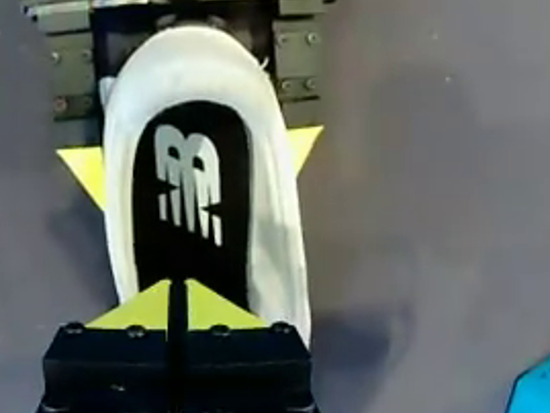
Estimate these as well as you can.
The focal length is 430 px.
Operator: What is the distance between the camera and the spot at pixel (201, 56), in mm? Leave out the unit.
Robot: 108
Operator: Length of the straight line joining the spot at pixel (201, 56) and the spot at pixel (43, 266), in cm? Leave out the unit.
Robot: 18.2
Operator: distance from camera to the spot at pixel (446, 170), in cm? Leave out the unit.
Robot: 27.5
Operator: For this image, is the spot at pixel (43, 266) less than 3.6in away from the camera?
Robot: no
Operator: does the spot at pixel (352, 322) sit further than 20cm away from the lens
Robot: yes
